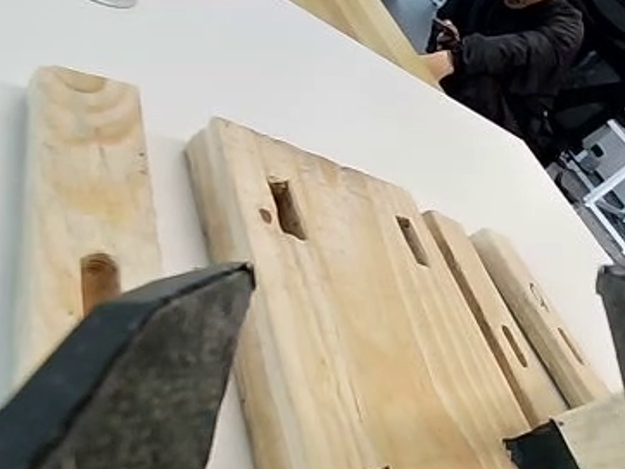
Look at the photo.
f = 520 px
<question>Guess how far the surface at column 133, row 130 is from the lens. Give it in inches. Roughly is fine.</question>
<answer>approx. 8 inches</answer>
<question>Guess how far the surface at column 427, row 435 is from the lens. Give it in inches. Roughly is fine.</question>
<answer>approx. 7 inches</answer>
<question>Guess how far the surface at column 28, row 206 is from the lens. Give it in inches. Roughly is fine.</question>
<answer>approx. 7 inches</answer>
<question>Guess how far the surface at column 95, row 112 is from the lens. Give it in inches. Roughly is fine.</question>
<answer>approx. 8 inches</answer>
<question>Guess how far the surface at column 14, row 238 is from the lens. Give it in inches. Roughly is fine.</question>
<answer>approx. 7 inches</answer>
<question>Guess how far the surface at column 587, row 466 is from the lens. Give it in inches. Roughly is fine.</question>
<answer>approx. 8 inches</answer>
